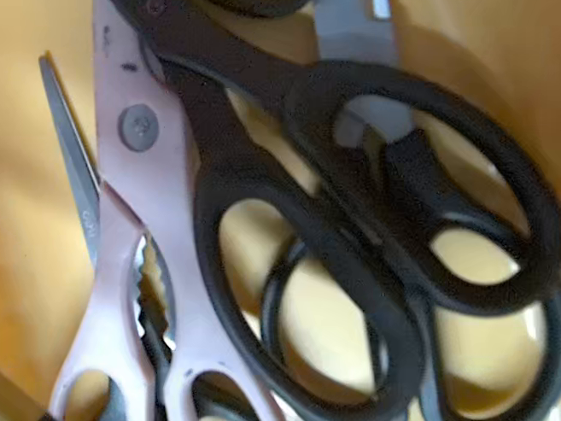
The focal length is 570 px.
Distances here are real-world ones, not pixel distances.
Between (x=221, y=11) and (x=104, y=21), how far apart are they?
0.102 feet

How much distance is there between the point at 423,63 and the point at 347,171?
31mm

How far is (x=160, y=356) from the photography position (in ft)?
0.522

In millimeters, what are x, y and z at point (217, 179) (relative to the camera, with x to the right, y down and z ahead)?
(-16, -7, 143)

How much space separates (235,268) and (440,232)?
0.168ft

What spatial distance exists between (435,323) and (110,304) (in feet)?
0.262

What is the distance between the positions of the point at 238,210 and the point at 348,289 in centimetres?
3.7

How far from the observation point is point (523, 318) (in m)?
0.163

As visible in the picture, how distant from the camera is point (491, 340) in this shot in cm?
16.5

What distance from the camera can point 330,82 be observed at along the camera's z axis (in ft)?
0.460

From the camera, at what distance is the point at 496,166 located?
5.67 inches

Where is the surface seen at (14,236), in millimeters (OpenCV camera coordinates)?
(-83, 8, 168)

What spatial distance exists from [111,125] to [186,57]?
0.093 feet

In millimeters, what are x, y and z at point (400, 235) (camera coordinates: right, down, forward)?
(24, 5, 144)

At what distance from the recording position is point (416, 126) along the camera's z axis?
14.9 centimetres

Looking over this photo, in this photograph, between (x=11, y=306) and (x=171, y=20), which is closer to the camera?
(x=171, y=20)

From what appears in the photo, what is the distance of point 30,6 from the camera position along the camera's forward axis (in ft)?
0.507

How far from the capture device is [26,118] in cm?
16.1

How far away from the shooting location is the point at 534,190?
0.142 meters

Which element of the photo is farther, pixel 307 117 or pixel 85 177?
pixel 85 177
